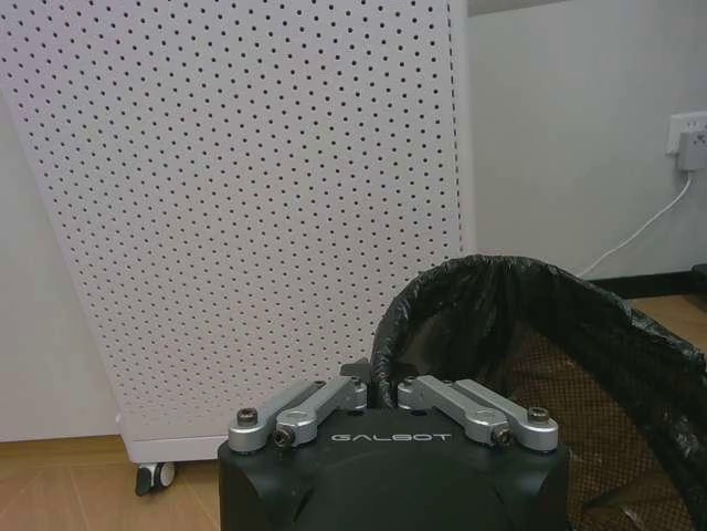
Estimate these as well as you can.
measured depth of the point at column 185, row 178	0.524 meters.
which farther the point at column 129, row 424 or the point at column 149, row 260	The point at column 129, row 424.
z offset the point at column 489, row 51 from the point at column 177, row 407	0.288 meters.
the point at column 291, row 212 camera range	0.530 meters.
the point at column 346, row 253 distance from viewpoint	0.545 meters.
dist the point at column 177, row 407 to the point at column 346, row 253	0.354 meters.
